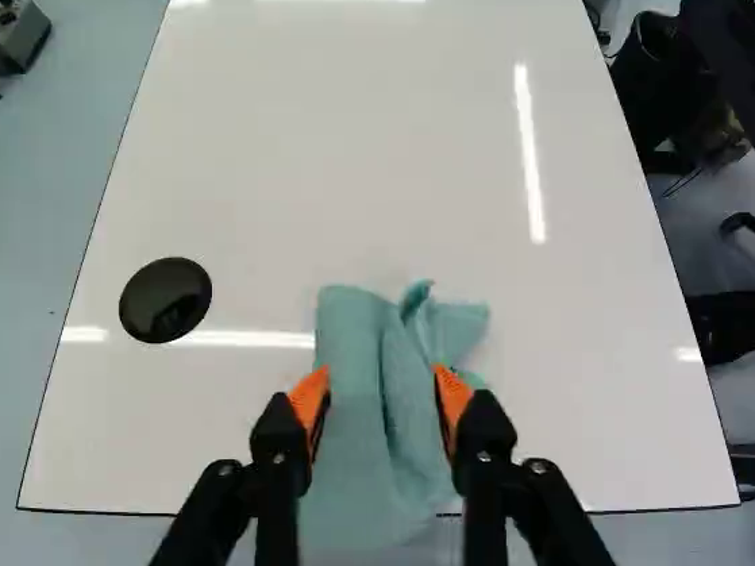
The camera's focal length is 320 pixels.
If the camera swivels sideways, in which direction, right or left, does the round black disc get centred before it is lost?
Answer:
Left
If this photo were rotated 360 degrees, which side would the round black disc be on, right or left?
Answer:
Left
